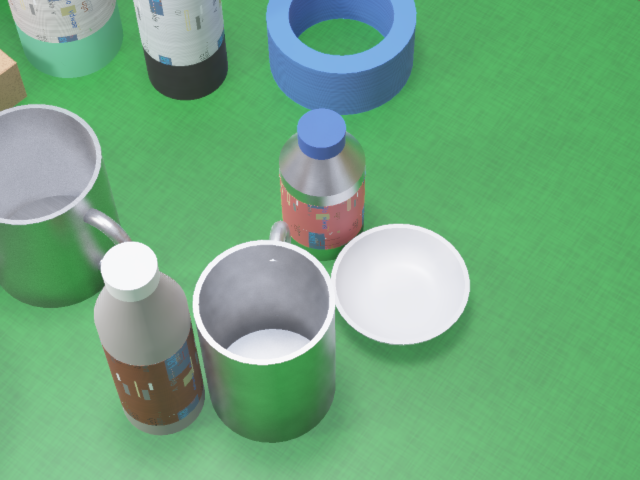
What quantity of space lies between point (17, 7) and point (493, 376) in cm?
41.8

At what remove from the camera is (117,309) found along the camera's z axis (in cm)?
73.8

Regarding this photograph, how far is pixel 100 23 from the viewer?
3.185 feet

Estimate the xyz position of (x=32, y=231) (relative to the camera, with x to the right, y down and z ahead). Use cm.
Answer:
(-17.4, -0.5, 81.8)

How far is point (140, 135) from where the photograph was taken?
97.3 centimetres

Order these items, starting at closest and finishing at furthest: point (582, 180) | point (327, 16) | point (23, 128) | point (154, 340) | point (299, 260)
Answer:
point (154, 340)
point (299, 260)
point (23, 128)
point (582, 180)
point (327, 16)

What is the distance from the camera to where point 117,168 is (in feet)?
3.143

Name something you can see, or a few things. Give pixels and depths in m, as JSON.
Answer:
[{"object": "mug", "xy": [42, 186], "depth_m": 0.929}, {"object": "bottle", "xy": [148, 341], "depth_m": 0.749}]

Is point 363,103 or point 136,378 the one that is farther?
point 363,103

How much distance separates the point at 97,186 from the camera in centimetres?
83.3

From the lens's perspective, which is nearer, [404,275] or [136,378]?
[136,378]

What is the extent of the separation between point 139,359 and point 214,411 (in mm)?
112

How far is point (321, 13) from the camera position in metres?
1.019

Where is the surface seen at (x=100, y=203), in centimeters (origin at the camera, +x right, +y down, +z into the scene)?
(-13.8, -2.3, 84.6)

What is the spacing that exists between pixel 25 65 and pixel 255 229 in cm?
22.8

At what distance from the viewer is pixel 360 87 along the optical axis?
955 millimetres

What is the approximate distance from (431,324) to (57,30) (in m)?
0.337

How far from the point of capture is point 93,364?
877 mm
